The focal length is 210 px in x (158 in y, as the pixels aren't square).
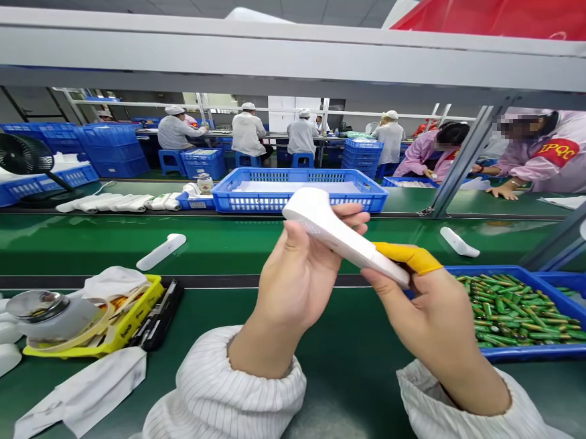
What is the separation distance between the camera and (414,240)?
825 mm

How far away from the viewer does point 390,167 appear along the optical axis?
12.084 feet

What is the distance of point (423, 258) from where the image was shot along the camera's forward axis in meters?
0.156

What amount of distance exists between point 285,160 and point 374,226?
4.228 metres

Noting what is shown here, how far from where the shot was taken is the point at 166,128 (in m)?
3.004

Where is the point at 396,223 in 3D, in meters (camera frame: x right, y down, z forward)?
(0.395, 0.020, 0.774)

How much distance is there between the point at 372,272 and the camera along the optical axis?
0.174m

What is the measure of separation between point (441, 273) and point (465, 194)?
63.20 inches

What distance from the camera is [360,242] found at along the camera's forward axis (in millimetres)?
169

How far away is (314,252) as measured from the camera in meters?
0.182

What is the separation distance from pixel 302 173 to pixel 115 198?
0.762 m

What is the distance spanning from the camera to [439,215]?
2.433 ft

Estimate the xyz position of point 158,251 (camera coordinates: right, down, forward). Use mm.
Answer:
(-321, 101, 531)

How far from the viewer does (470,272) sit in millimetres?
411

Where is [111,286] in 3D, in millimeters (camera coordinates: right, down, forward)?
(-299, 145, 374)
